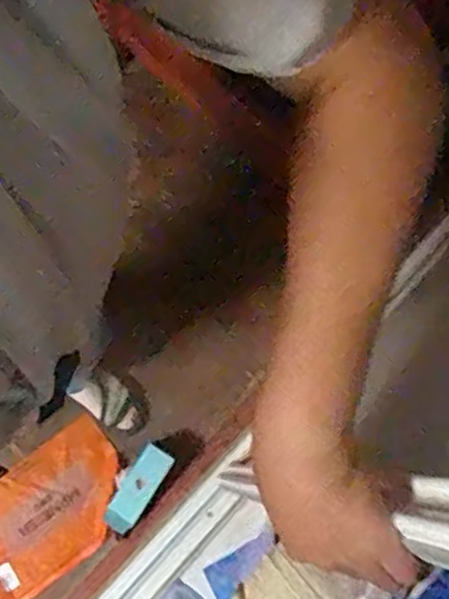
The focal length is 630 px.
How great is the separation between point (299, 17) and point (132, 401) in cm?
108.4

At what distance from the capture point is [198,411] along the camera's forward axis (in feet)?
4.239

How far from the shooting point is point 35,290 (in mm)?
285

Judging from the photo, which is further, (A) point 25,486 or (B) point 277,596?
(A) point 25,486

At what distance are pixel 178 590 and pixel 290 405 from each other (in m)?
0.823

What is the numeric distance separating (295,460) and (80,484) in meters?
1.004

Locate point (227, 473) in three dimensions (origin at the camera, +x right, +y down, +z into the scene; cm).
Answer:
(0.5, 28.5, 103.3)

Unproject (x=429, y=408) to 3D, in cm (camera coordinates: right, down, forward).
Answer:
(13.6, 7.3, 42.5)

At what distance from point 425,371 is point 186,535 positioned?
78.9cm

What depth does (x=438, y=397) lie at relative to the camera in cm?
42.1

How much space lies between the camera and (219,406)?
4.251ft

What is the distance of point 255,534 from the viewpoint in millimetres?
1048

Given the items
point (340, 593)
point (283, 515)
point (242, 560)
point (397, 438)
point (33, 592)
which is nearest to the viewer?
point (283, 515)

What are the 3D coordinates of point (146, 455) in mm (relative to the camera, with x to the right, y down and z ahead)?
(-152, 305, 1222)

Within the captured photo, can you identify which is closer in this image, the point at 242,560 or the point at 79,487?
the point at 242,560

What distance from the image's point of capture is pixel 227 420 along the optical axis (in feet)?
4.225

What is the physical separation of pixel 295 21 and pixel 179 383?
1090 millimetres

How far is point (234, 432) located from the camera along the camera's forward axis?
1.284 meters

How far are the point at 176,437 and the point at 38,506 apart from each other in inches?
12.05

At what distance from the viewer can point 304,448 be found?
1.114 feet

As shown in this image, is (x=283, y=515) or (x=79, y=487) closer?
(x=283, y=515)

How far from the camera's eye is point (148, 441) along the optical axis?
123.7cm

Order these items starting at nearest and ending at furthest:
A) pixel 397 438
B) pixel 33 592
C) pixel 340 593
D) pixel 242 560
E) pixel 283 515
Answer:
pixel 283 515, pixel 397 438, pixel 340 593, pixel 242 560, pixel 33 592
